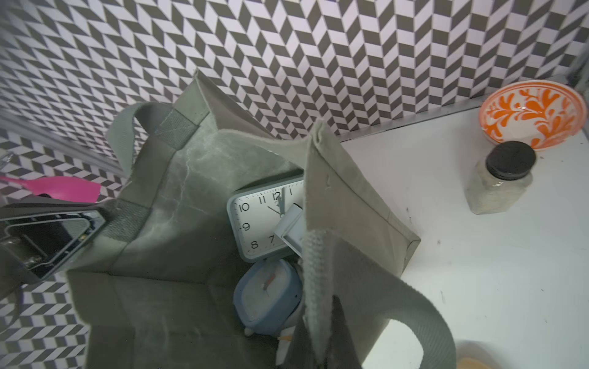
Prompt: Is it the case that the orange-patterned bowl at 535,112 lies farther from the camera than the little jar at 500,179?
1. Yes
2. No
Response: 1

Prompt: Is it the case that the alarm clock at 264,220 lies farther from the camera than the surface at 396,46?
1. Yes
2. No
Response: 2

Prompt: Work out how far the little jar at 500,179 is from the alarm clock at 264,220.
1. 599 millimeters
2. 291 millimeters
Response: 2

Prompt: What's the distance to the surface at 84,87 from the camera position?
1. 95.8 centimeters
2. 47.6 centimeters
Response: 2

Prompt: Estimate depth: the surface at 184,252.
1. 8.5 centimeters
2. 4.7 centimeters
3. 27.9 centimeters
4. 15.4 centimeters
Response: 3

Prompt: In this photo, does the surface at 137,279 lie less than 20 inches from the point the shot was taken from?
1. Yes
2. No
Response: 1

